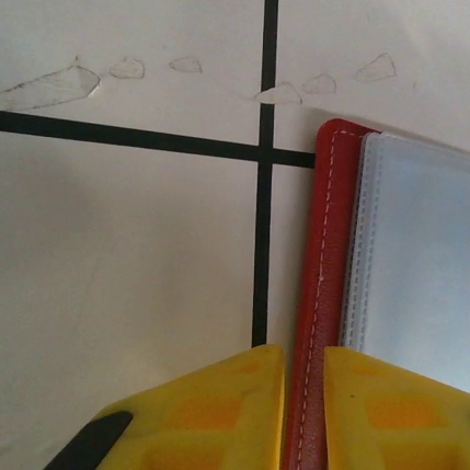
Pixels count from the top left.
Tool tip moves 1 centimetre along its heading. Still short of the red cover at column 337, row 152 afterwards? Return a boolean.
True

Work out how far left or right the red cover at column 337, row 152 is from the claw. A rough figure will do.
Roughly 1 centimetre to the right.

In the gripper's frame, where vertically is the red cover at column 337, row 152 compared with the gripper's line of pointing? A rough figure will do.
About 4 centimetres up.

